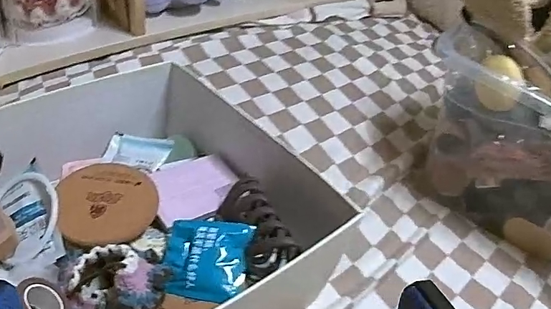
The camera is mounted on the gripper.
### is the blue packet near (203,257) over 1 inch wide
Yes

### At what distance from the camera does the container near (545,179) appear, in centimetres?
38.6 centimetres

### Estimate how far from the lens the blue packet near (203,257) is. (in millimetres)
319 millimetres

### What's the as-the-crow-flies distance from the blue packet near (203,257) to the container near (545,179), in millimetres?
382 millimetres

